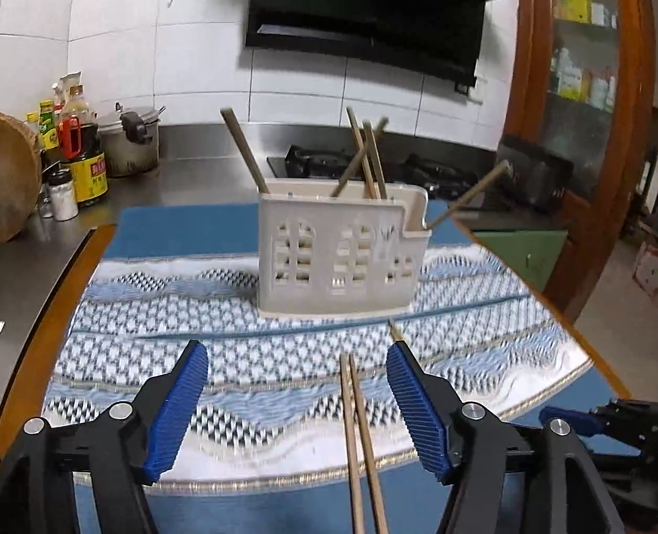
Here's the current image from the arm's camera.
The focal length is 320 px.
What depth does the camera see the white holder near x=338, y=259 at in millimeters? Leave out the unit.
Answer: 338
So how far away from us is the steel counter near x=31, y=249 in this picture in millimeters? Leave out the unit.
Answer: 422
I'm trying to figure out if pixel x=186, y=493 or the white wall tiles near x=199, y=44 is closer to the camera. Which?
Answer: pixel x=186, y=493
Which one is more distant from the lens: pixel x=394, y=7 or pixel x=332, y=237?
Answer: pixel x=394, y=7
Depth comparison between pixel x=88, y=354 and pixel x=200, y=503: which is farther?
Answer: pixel x=88, y=354
Would you say pixel x=84, y=349 lies more than 100 millimetres from where the camera is? (Y/N)
Answer: Y
Quick one: depth of pixel x=536, y=132 in millimeters? Leave out the unit.
Answer: 1183
